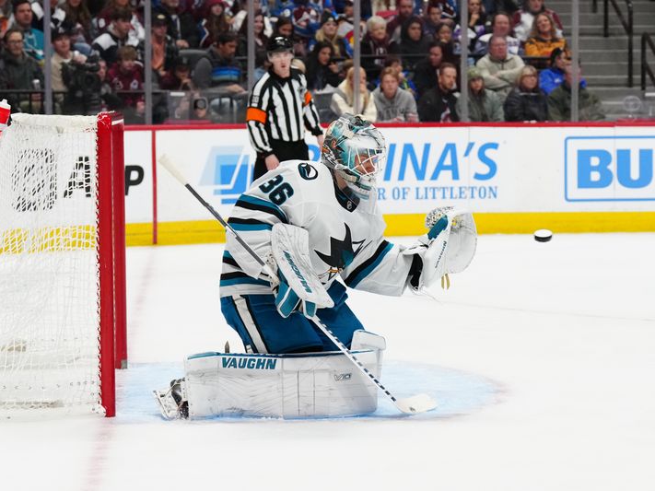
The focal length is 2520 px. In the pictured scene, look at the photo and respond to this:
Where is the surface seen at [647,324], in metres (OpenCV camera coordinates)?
(1.33, 0.33, 10.50)

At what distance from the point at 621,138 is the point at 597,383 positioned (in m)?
9.95

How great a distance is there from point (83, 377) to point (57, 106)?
31.0 feet

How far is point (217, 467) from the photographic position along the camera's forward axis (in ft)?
19.4

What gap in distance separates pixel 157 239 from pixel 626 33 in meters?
4.56

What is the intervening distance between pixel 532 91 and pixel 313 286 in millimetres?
12001

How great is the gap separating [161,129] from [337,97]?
181 centimetres

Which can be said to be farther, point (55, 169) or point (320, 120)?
point (320, 120)

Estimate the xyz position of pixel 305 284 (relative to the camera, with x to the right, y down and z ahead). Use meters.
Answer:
(-0.06, 0.10, 6.43)

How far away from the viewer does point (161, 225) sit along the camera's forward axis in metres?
16.6

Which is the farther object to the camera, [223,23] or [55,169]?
[223,23]

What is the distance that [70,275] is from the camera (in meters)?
7.72

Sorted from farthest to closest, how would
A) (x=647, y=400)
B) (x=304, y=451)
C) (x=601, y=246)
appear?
(x=601, y=246) > (x=647, y=400) > (x=304, y=451)

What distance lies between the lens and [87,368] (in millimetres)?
7347

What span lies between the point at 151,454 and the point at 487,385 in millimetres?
2070

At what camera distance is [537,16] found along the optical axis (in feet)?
60.9

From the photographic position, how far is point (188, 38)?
17.7m

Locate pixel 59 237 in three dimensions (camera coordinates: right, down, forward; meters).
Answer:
(-0.81, -0.02, 7.61)

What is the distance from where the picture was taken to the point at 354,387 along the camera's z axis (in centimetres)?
696

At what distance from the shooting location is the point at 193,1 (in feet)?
58.7

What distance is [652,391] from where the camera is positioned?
7.80 m

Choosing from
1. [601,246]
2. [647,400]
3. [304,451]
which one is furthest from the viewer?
[601,246]

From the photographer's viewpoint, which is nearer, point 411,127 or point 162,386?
point 162,386
